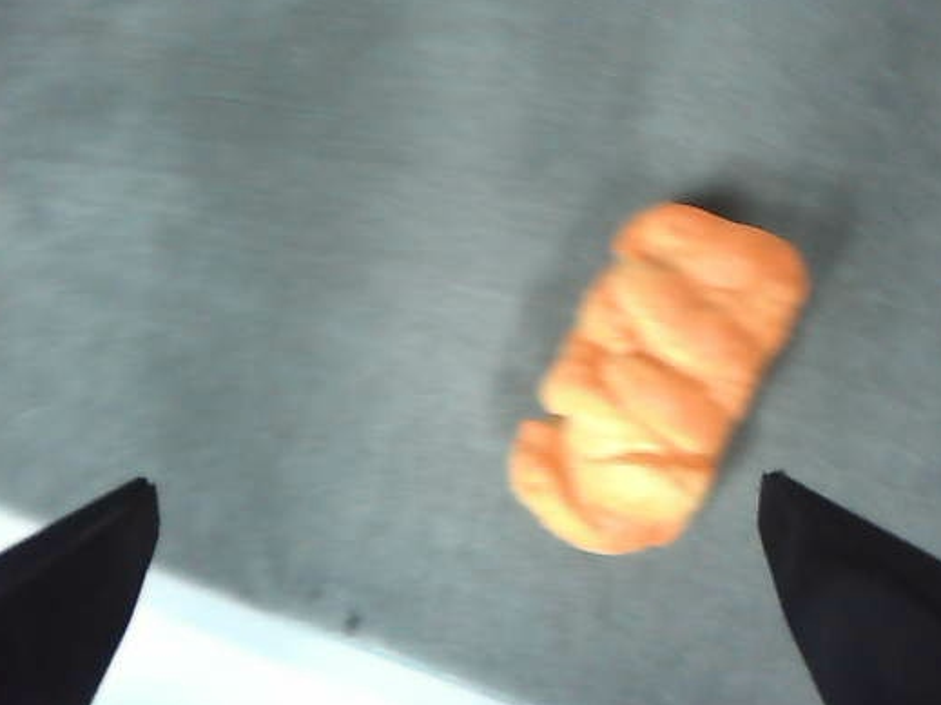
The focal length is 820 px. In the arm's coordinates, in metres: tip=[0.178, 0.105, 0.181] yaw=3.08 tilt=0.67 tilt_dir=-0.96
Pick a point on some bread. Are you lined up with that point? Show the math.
Bread: pixel (660, 377)
Going straight down, the gripper lands at: (643, 464)
Gap right in the picture: about 0.006 m
Gap up in the picture: about 0.024 m
Picture right, in the arm's axes = (cos(yaw), sin(yaw)) = (cos(3.08), sin(3.08)) = (-0.998, 0.062)
Picture up, in the arm's axes = (-sin(yaw), cos(yaw)) = (-0.062, -0.998)
Move = gap right * picture right + gap up * picture up = 0.006 * (-0.998, 0.062) + 0.024 * (-0.062, -0.998) = (-0.007, -0.024) m
New position = tip + move = (0.178, 0.105) + (-0.007, -0.024) = (0.171, 0.081) m
Length of the move = sqrt((-0.007)^2 + (-0.024)^2) = 0.025 m
Lined up (within 0.02 m)? 0.025 >= 0.02, so no
